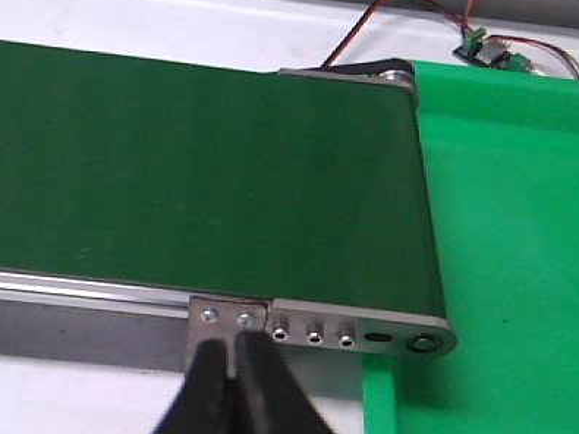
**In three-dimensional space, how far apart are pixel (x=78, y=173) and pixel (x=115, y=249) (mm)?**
About 47 mm.

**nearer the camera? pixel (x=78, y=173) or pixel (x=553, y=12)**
Pixel (x=78, y=173) is closer.

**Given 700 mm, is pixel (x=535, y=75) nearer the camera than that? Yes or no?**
yes

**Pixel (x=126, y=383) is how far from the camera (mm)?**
Roughly 342 mm.

